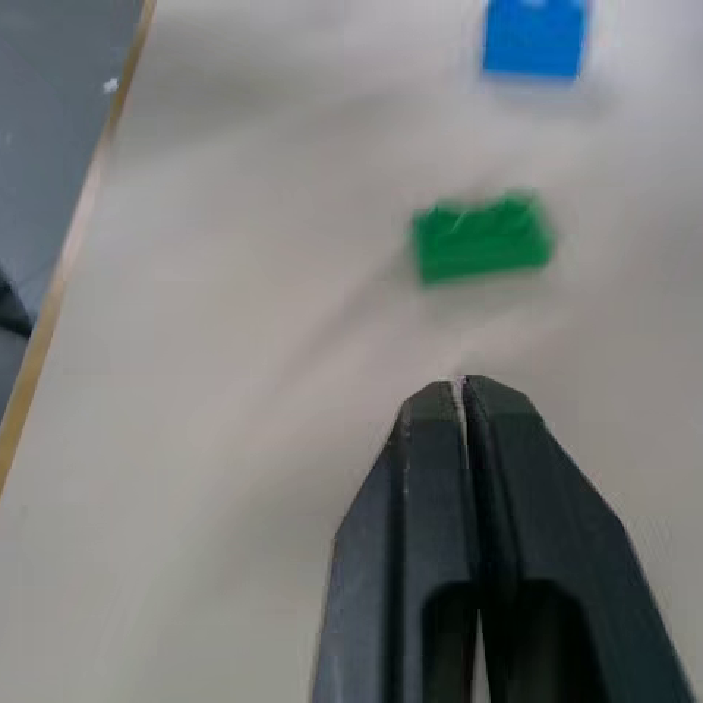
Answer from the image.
<question>Estimate how far from the lens the green block seen at (481,239) is.
[a] 25.6cm [b] 13.4cm [c] 7.1cm</question>
<answer>b</answer>
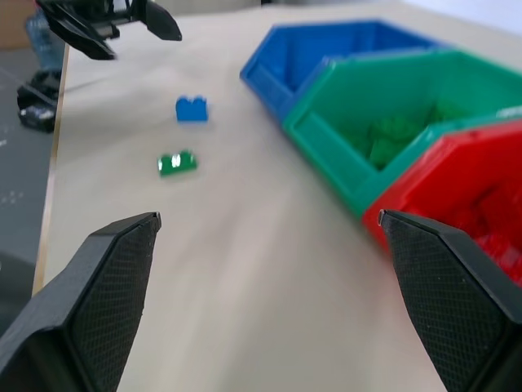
<question>Estimate how far from the lens the blue block seen at (192,109) is.
[a] 33.6cm [b] 19.6cm</question>
<answer>a</answer>
